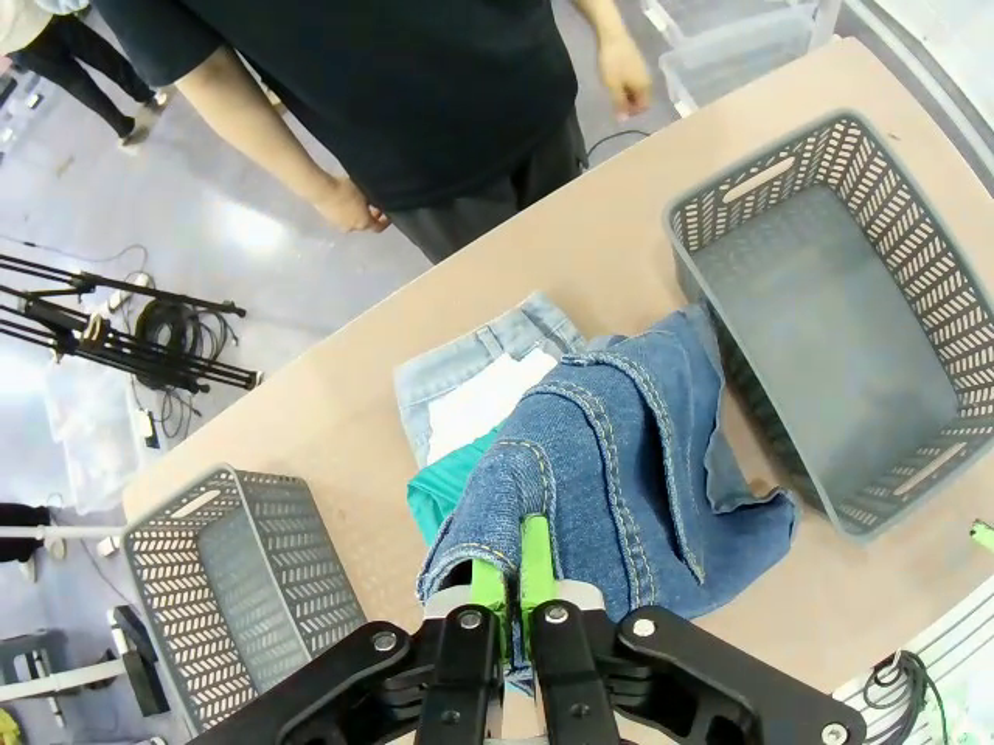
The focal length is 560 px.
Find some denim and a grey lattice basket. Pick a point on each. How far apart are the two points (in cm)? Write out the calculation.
Denim: pixel (536, 325), depth ~ 53.0 cm
Grey lattice basket: pixel (246, 596), depth ~ 60.9 cm
Difference across the image ~ 47.2 cm
Depth difference = 60.9 - 53.0 = 7.9 cm
Total distance = sqrt(difference across the image**2 + depth difference**2) = sqrt(47.2**2 + 7.9**2) = 47.9 cm
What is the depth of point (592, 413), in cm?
18.0
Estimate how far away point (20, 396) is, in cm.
232.7
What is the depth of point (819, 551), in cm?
44.8
